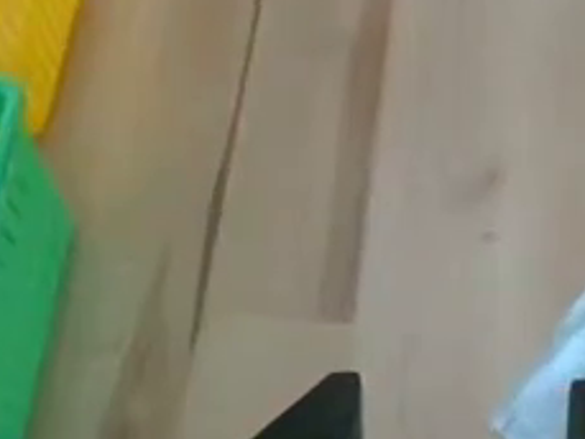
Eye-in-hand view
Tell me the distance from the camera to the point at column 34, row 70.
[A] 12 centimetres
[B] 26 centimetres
B
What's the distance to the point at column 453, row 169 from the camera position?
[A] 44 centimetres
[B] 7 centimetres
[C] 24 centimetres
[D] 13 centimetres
C
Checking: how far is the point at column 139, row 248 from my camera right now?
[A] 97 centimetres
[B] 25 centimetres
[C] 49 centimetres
B
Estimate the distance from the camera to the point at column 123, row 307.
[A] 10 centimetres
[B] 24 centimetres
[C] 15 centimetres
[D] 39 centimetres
B
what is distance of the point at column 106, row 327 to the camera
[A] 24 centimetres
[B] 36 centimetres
A
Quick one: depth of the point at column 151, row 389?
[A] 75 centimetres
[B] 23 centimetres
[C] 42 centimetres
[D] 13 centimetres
B
